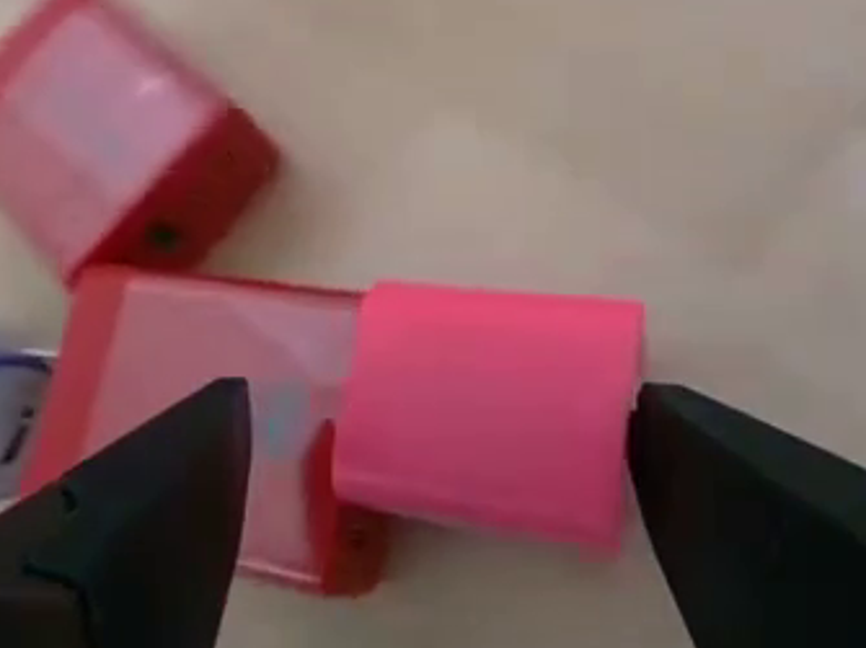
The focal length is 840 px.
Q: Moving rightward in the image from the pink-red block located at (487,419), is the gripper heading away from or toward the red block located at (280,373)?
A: away from
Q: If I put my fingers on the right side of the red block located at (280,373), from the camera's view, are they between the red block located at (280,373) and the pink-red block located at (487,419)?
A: yes
